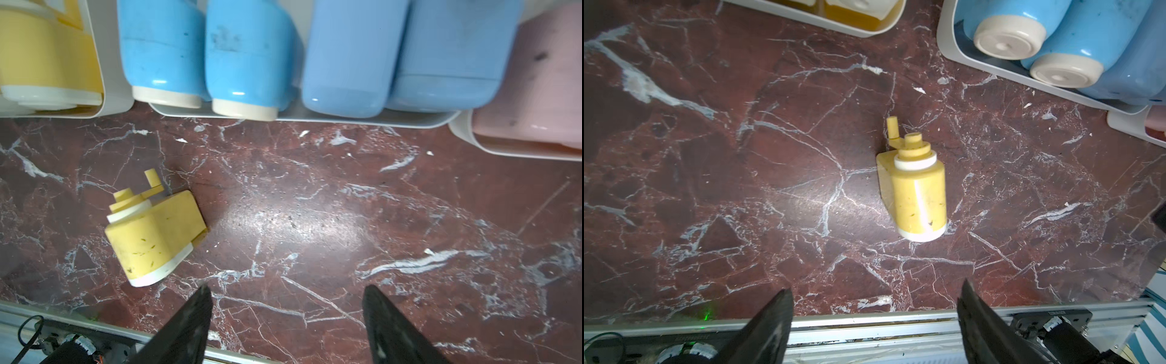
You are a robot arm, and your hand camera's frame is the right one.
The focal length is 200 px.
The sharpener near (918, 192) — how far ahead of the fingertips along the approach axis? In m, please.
~0.077 m
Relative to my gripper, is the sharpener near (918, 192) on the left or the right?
right
